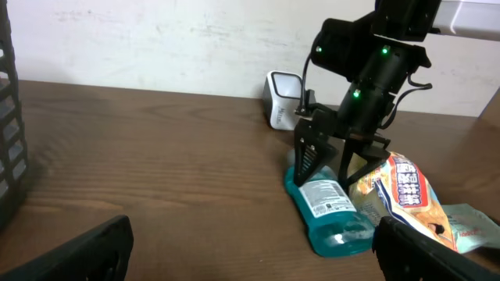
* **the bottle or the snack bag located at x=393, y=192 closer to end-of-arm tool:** bottle
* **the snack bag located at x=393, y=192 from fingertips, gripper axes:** 7.4 inches right, 5.4 inches down, 7.9 inches forward
